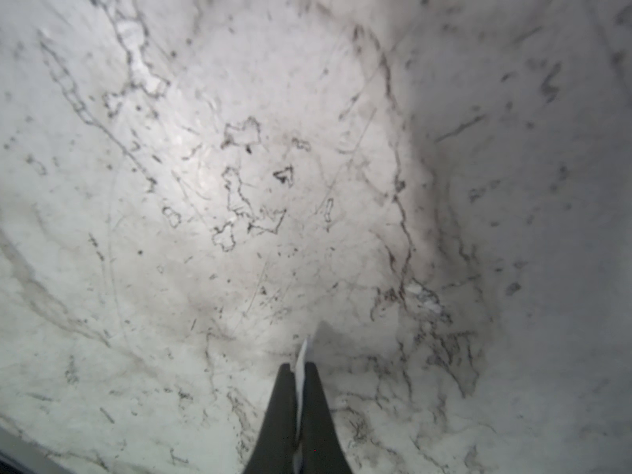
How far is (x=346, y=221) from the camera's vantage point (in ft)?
0.262

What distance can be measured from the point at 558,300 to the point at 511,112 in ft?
0.220

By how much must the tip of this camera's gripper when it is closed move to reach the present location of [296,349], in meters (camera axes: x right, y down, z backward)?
(-0.002, -0.008, -0.007)

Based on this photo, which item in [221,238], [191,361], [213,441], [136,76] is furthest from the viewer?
[213,441]

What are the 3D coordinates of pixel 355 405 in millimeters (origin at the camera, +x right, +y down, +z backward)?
(17, 70, -121)

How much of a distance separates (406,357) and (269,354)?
0.054 metres

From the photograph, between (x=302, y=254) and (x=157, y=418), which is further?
(x=157, y=418)

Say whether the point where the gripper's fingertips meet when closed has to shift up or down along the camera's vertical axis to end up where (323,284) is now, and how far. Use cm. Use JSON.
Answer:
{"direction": "up", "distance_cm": 3.3}

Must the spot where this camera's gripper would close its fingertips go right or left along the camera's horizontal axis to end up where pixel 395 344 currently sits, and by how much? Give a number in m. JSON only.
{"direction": "right", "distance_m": 0.036}

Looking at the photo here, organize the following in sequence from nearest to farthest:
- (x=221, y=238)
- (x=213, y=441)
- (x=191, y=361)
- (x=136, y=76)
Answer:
(x=136, y=76)
(x=221, y=238)
(x=191, y=361)
(x=213, y=441)

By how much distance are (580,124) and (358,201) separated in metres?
0.057

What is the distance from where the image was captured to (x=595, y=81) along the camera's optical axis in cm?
6.6

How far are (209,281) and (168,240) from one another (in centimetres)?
1.8

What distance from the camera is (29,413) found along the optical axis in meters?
0.115

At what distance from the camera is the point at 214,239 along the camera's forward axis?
0.080 metres

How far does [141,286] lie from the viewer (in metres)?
0.086

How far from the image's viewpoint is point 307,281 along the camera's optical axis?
0.291ft

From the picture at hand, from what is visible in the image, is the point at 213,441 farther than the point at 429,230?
Yes

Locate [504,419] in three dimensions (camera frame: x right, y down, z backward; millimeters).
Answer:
(86, 78, -130)

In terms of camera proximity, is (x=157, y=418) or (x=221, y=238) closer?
(x=221, y=238)

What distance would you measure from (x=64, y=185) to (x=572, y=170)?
14.0 centimetres

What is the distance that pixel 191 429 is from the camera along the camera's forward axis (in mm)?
125

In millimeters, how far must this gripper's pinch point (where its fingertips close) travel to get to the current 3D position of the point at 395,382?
44

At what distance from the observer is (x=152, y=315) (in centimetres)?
9.2

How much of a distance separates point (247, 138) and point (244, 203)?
17 millimetres

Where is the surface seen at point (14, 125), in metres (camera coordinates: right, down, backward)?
(-0.077, -0.027, -0.062)

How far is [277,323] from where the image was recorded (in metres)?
0.097
